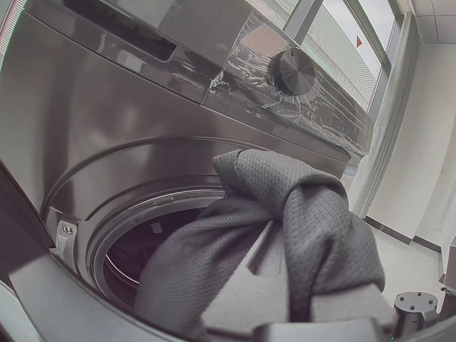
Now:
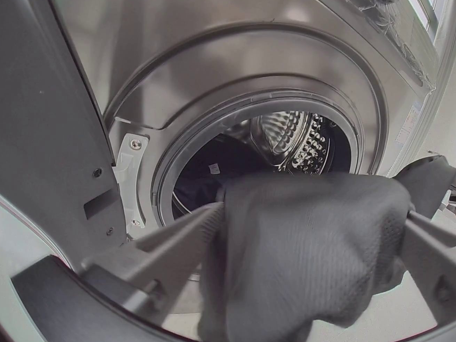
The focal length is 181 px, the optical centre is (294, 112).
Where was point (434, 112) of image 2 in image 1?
[391, 151]
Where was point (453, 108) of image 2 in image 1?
[410, 145]
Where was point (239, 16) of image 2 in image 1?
[135, 134]
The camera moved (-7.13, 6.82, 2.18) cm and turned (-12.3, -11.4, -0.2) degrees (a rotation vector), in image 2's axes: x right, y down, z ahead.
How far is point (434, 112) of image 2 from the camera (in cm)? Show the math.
Same point in image 1: (391, 151)
Lens distortion: too large to triangulate
Depth ≈ 188.3 cm
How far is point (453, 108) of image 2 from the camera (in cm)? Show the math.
Same point in image 1: (410, 145)
Lens distortion: too large to triangulate
Depth ≈ 179.6 cm
